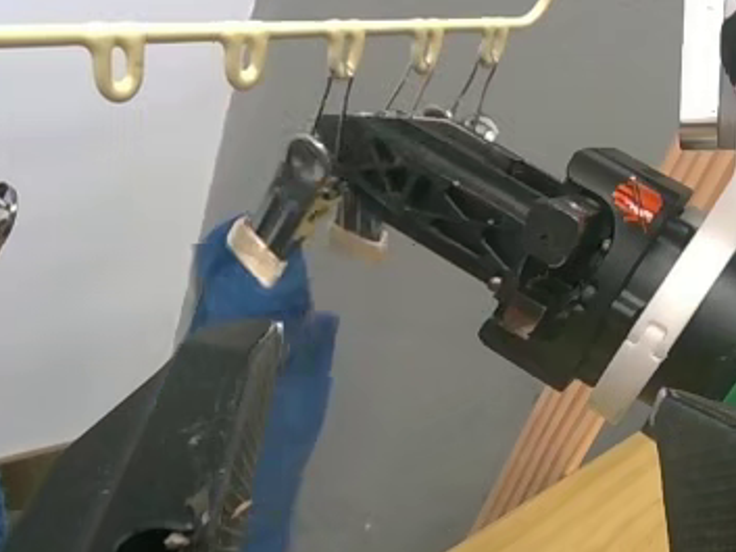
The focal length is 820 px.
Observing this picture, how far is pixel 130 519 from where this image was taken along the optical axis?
6.3cm

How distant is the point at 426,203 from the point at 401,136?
0.73 inches

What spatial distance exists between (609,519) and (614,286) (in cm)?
36.6

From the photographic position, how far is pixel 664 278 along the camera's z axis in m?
0.204

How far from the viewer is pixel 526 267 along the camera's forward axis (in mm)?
208

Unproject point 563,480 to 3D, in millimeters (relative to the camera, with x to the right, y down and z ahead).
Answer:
(137, 142, 559)

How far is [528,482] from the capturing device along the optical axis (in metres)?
0.624

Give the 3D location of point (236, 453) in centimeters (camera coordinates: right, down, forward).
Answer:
(-1.1, 1.5, 7.1)

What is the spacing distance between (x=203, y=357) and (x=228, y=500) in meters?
0.020

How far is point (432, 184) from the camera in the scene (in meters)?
0.215

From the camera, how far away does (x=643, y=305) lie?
0.671 ft

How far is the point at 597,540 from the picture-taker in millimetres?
501

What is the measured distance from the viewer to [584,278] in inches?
8.17

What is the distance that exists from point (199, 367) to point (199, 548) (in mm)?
23

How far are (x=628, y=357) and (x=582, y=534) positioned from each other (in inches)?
13.39

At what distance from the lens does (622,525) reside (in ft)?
1.693

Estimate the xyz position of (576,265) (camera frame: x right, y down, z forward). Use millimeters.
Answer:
(53, -3, 206)
